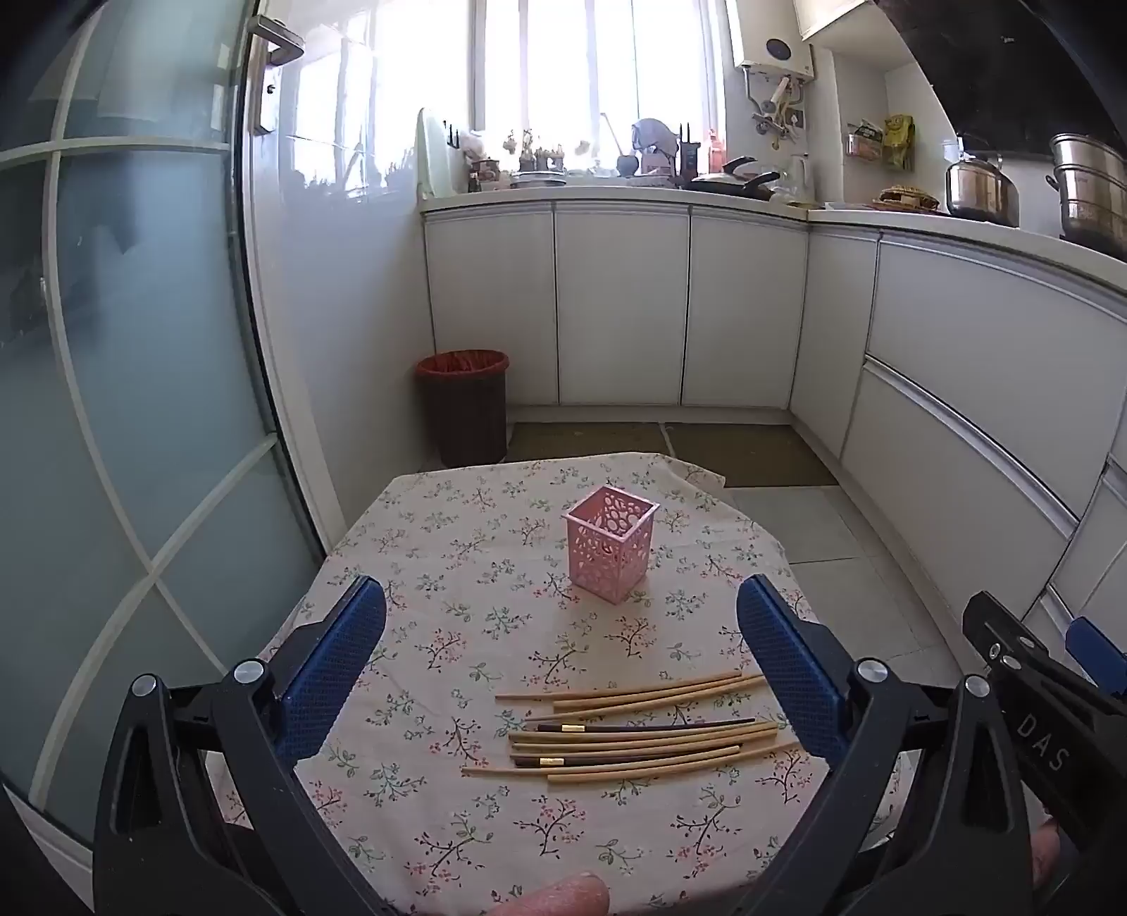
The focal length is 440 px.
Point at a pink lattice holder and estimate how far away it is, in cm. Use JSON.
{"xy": [596, 564], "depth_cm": 46.1}
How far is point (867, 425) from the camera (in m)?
0.911
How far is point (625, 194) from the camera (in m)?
1.078
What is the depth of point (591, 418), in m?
1.483
